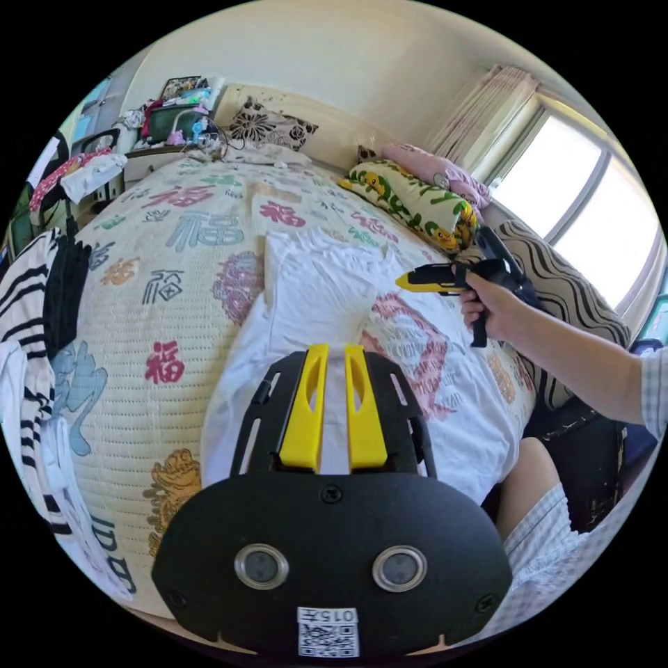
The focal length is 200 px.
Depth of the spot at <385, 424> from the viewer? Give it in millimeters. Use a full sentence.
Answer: Measured from the camera, the spot at <385, 424> is 72 mm away.
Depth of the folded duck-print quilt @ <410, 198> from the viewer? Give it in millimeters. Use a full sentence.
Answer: Measured from the camera, the folded duck-print quilt @ <410, 198> is 1001 mm away.
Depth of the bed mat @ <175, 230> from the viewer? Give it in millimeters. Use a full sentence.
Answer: Measured from the camera, the bed mat @ <175, 230> is 278 mm away.
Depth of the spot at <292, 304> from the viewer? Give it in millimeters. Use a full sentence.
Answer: Measured from the camera, the spot at <292, 304> is 298 mm away.
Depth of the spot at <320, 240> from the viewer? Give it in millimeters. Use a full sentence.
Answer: Measured from the camera, the spot at <320, 240> is 463 mm away.
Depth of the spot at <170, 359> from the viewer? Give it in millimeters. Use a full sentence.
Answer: Measured from the camera, the spot at <170, 359> is 178 mm away.
